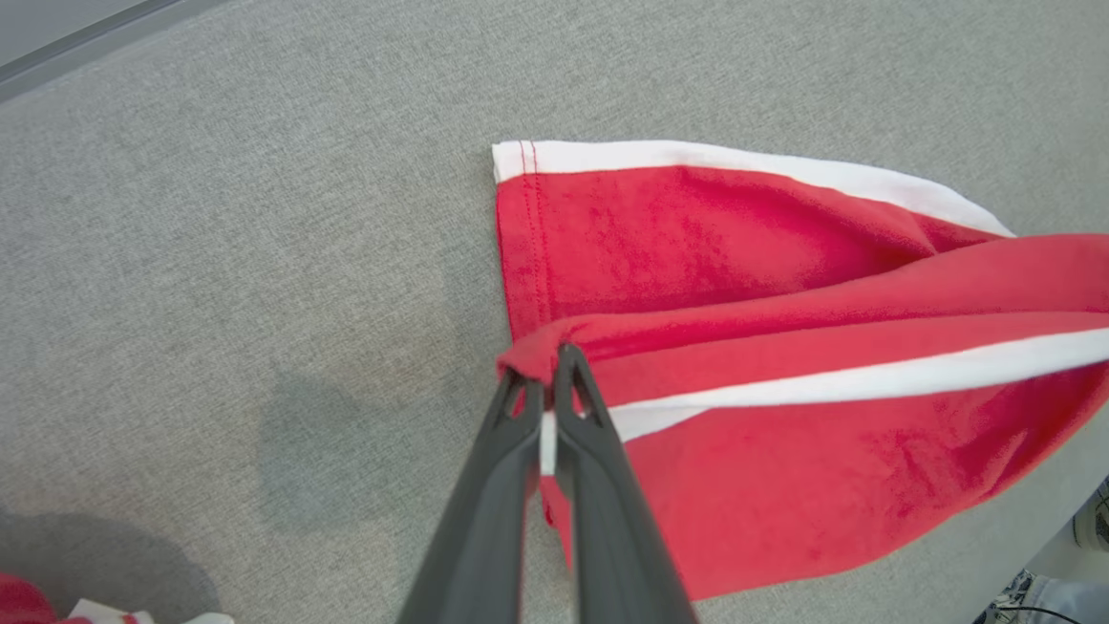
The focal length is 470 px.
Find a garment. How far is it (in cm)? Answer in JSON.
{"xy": [855, 352], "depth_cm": 15.4}
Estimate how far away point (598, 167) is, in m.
0.20
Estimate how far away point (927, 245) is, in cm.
22.7
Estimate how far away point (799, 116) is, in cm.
23.1
